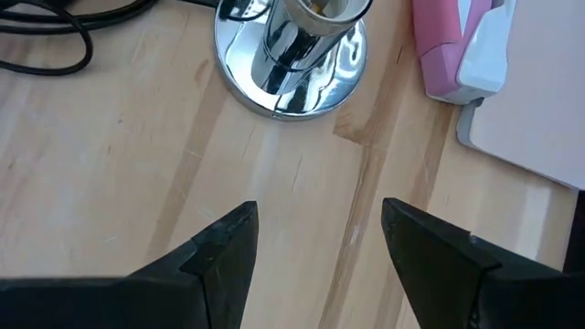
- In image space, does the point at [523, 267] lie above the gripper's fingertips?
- no
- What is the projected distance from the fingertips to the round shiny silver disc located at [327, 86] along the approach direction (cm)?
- around 10.4 centimetres
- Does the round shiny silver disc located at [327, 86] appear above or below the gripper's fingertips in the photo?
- above
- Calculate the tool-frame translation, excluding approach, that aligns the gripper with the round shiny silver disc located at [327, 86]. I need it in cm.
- right by 1.2 centimetres, up by 3.6 centimetres
